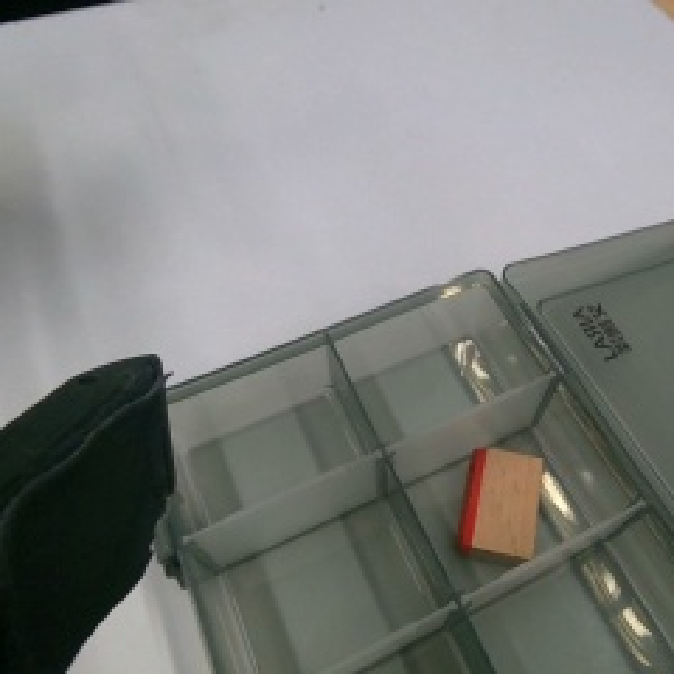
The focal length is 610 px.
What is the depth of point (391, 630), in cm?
19.8
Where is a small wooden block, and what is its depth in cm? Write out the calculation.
Pixel: (501, 504)
Edges: (492, 560), (512, 450)
Size in the image = sqrt((512 - 492)^2 + (560 - 450)^2) = 112 px
True size: about 3.7 cm
Depth = focal length * true size / size in the image = 610 * 3.7 / 112 = 20.2 cm
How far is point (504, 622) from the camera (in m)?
0.200
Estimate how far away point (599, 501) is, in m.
0.220
